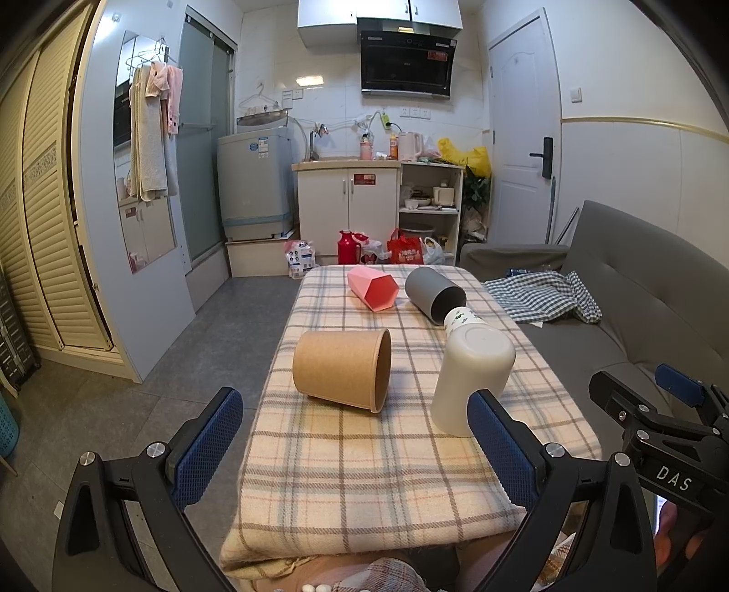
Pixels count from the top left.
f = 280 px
[request] Are the camera and the plaid-covered table seen at x=365, y=478 separated by more than 14 cm? Answer yes or no.
[reply] Yes.
[request] closer to camera: pixel x=466, y=143 or the brown paper cup seen at x=342, y=368? Reply in plain English.
[reply] Closer: the brown paper cup seen at x=342, y=368
[request] Estimate the real-world distance between the printed paper cup seen at x=460, y=317 and pixel x=140, y=260. Reply in plain English.
[reply] About 130.2 cm.
[request] What's the depth of the grey cup seen at x=433, y=296 in this frame? Reply in plain English.
[reply] About 42.1 cm from the camera.
[request] ok so the printed paper cup seen at x=460, y=317 and the pink hexagonal cup seen at x=374, y=287, which one is further away from the camera in this shot
Reply in plain English.
[reply] The pink hexagonal cup, I'd say.
